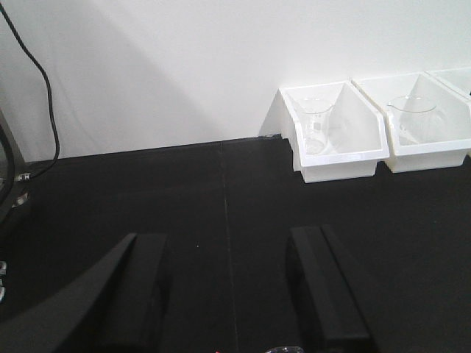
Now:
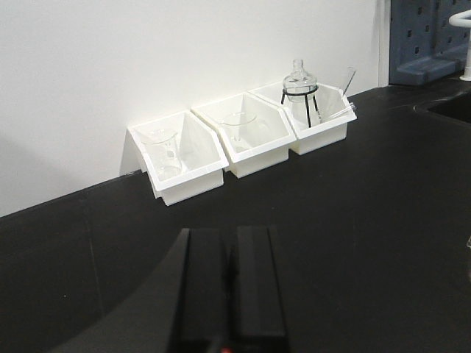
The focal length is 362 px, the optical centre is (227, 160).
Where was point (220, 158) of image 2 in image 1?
[381, 147]
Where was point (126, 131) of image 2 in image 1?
[277, 92]
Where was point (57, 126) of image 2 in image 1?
[214, 74]
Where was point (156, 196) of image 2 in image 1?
[295, 169]
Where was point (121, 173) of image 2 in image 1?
[260, 134]
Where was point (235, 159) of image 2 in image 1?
[397, 152]
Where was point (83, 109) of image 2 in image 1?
[242, 62]
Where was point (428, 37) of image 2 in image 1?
out of view
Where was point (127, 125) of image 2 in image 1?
[279, 86]
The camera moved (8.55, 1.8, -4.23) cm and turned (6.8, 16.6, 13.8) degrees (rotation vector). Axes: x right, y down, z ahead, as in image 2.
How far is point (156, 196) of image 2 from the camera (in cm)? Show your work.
Match in image 1: (295, 169)
Lens distortion: small
Corrected for the turn = (295, 169) rotated by (-6.8, -16.6, -13.8) degrees = (196, 208)
Disparity in x = 196 - 156 = 40 px
Pixels from centre = 196 - 227 = -31 px
Depth = (focal length * move right - pixels from centre * move ahead) / disparity = (362 * 8.55 - (-31) * (-4.23)) / 40 = (3095.1 - 131.13) / 40 = 2963.97 / 40 = 74.1 cm
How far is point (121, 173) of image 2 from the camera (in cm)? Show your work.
Match in image 1: (260, 134)
Lens distortion: small
Corrected for the turn = (260, 134) rotated by (-6.8, -16.6, -13.8) degrees = (153, 182)
Disparity in x = 153 - 121 = 32 px
Pixels from centre = 153 - 227 = -74 px
Depth = (focal length * move right - pixels from centre * move ahead) / disparity = (362 * 8.55 - (-74) * (-4.23)) / 32 = (3095.1 - 313.02) / 32 = 2782.08 / 32 = 86.9 cm
